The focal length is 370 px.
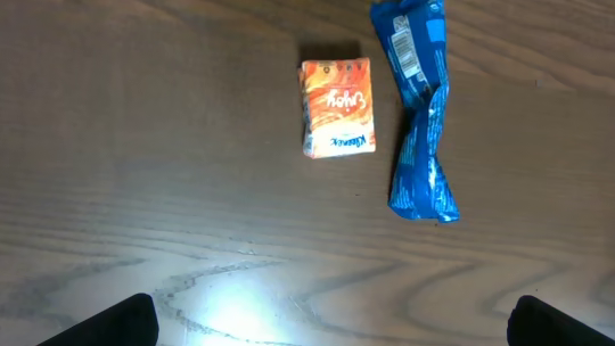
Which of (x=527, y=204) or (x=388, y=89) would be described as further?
(x=527, y=204)

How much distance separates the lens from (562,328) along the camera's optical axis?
0.233ft

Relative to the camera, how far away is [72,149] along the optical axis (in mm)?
277

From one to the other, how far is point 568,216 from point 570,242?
0.094ft

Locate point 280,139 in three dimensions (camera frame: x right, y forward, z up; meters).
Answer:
(-0.021, 0.305, 0.027)

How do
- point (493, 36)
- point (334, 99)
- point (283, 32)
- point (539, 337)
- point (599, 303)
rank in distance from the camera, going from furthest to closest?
point (599, 303)
point (493, 36)
point (283, 32)
point (334, 99)
point (539, 337)

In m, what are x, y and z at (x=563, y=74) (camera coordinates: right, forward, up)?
(0.254, 0.352, 0.098)

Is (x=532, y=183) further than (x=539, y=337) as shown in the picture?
Yes

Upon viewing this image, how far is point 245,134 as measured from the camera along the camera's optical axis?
0.30 meters

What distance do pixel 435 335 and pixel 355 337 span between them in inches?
3.24

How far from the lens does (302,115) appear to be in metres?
0.31

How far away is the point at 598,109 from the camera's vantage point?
1.193 ft

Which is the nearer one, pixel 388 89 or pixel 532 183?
pixel 388 89

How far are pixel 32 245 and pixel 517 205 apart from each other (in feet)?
1.37

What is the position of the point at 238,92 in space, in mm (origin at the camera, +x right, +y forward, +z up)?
(-53, 296, 63)

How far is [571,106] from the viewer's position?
1.171ft

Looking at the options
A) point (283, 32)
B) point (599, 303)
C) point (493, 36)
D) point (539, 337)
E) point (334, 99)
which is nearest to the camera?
point (539, 337)

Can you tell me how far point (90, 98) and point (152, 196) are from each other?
0.269 ft

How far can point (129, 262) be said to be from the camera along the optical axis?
29.1 cm

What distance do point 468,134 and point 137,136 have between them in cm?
28.2

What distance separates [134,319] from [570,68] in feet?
1.39

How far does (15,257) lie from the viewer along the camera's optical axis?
27.6 cm

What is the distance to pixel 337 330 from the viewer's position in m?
0.33
